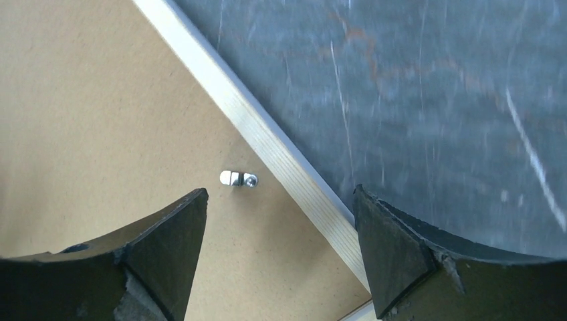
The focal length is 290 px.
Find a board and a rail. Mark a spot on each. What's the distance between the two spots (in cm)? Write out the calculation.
Board: pixel (101, 120), depth: about 20.1 cm
Rail: pixel (267, 143), depth: about 16.3 cm
Difference in the image plane: about 12.0 cm
Depth difference = 20.1 - 16.3 = 3.8 cm
Distance = sqrt(difference in the image plane^2 + depth difference^2) = sqrt(12.0^2 + 3.8^2) = 12.6 cm
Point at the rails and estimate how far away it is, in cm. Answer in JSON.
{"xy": [238, 178], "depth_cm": 17.0}
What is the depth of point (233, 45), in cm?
17.6
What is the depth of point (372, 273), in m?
0.115
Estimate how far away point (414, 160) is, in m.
0.150
